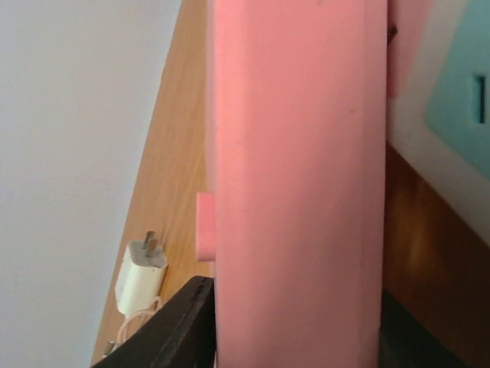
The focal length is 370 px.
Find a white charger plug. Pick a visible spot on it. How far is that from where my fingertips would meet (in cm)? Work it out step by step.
Where the fingertips would meet: at (287, 299), depth ≈ 9.5 cm
White charger plug: at (142, 270), depth ≈ 27.0 cm
Forward = object depth - fingertip depth = 27.0 - 9.5 = 17.5 cm
Right of the fingertips ≈ -10.6 cm
Down from the fingertips ≈ 4.1 cm
Straight-line distance = sqrt(forward^2 + right^2 + down^2) = sqrt(17.5^2 + (-10.6)^2 + 4.1^2) = 20.9 cm
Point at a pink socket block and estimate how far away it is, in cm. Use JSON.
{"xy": [298, 58], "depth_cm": 6.7}
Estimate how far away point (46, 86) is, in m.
0.400
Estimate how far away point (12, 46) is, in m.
0.378
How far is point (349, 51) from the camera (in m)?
0.068
